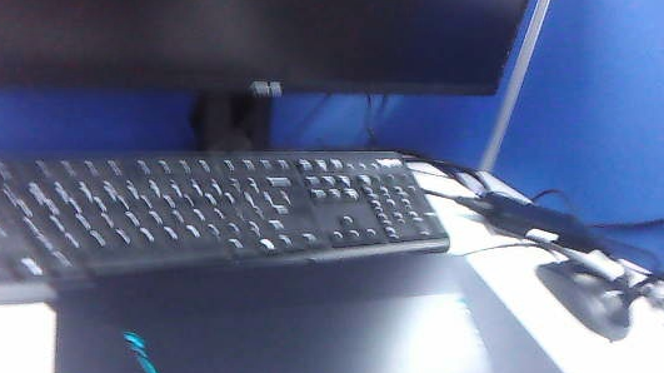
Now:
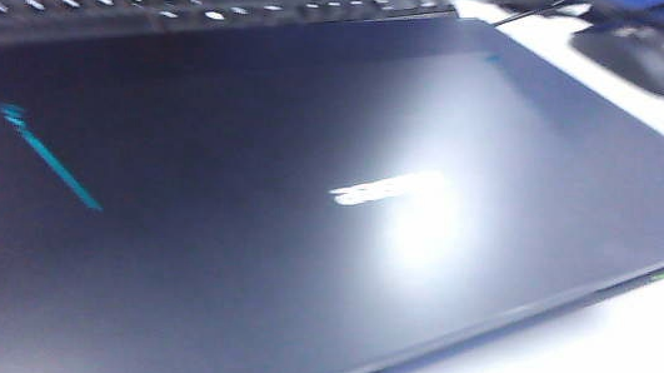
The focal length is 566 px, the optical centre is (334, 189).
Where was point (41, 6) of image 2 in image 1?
[152, 238]
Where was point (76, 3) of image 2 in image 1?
[175, 234]
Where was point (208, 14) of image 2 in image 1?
[262, 241]
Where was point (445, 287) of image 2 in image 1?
out of view
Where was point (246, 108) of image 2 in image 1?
[282, 340]
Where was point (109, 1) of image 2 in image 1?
[197, 233]
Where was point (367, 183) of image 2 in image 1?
out of view
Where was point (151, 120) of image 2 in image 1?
[220, 349]
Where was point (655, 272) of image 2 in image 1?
out of view
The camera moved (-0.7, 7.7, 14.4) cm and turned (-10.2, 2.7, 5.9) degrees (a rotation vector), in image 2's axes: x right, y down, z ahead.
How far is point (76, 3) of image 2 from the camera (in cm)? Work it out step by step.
Same point in image 1: (175, 234)
Lens distortion: small
Corrected for the turn = (175, 234) rotated by (10.2, -2.7, -5.9) degrees = (146, 151)
Shift in y = 151 − 3 = 148 px
Pixels from centre = 151 − 189 = -38 px
Depth = (focal length × move down − pixels from centre × move ahead) ÷ shift = (566 × 7.7 − (-38) × 14.4) ÷ 148 = (4358.2 − (-547.2)) ÷ 148 = 4905.4 ÷ 148 = 33.1 cm
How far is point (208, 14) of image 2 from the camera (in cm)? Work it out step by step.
Same point in image 1: (262, 241)
Lens distortion: small
Corrected for the turn = (262, 241) rotated by (10.2, -2.7, -5.9) degrees = (235, 149)
Shift in y = 149 − 14 = 135 px
Pixels from centre = 149 − 189 = -40 px
Depth = (focal length × move down − pixels from centre × move ahead) ÷ shift = (566 × 7.7 − (-40) × 14.4) ÷ 135 = (4358.2 − (-576)) ÷ 135 = 4934.2 ÷ 135 = 36.5 cm
